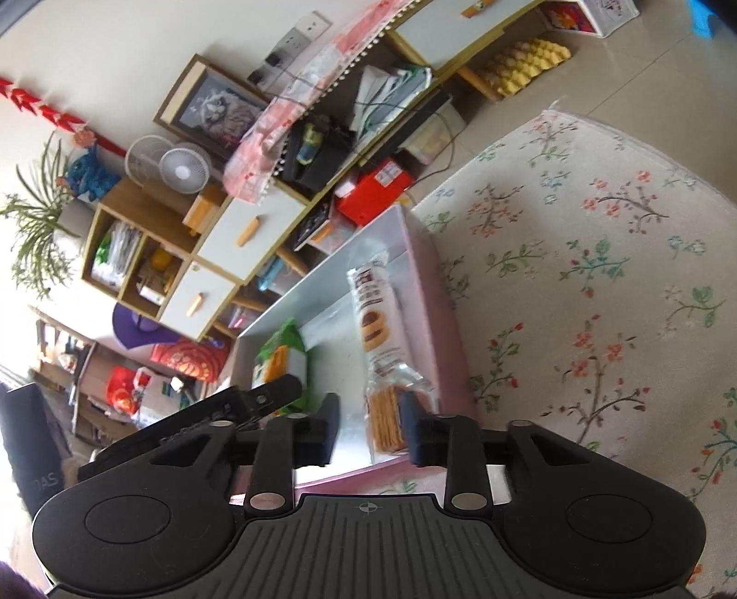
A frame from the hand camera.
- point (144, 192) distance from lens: 97 centimetres
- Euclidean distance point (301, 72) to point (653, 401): 101 centimetres
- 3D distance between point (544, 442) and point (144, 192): 132 centimetres
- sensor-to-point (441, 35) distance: 65 centimetres
